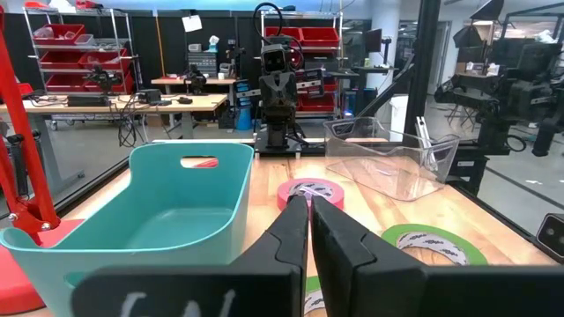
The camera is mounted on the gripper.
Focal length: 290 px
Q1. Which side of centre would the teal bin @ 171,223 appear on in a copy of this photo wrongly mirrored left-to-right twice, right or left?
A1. left

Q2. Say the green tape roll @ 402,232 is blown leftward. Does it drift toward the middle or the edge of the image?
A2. the middle

